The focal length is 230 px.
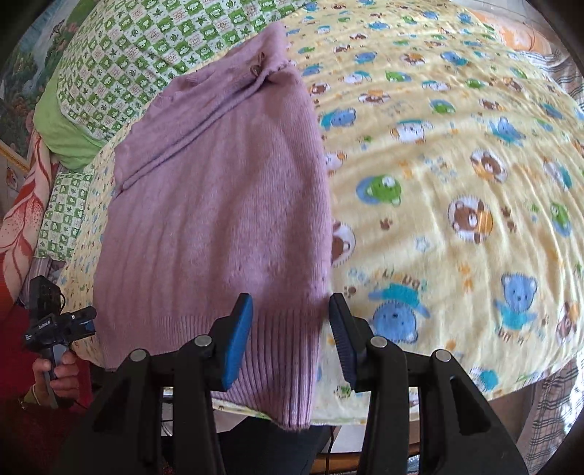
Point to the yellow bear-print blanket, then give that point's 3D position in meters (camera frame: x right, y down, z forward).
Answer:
(456,175), at (0.109, -0.043, 0.113)

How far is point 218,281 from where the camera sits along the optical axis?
0.153 metres

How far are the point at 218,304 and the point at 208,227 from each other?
2.75 inches

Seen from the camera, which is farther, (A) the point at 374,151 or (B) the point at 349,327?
(A) the point at 374,151

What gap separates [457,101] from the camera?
0.132m

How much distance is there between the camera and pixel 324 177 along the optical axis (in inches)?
5.78

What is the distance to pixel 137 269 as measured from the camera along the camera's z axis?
0.237m

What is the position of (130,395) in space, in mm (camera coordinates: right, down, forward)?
(-51, 49, 45)

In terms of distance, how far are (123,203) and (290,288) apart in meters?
0.403

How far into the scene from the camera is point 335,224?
5.61 inches

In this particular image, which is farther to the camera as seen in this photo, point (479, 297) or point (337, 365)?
point (337, 365)

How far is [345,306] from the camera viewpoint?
3.90 inches

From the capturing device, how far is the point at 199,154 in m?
0.270

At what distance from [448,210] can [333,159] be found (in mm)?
94

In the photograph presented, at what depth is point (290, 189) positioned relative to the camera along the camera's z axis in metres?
0.152

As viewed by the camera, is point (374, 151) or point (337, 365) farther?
point (374, 151)

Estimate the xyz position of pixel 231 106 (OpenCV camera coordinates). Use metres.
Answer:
(-0.086, -0.197, 0.281)

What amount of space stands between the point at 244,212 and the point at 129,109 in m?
0.677

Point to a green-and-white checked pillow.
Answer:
(138, 54)
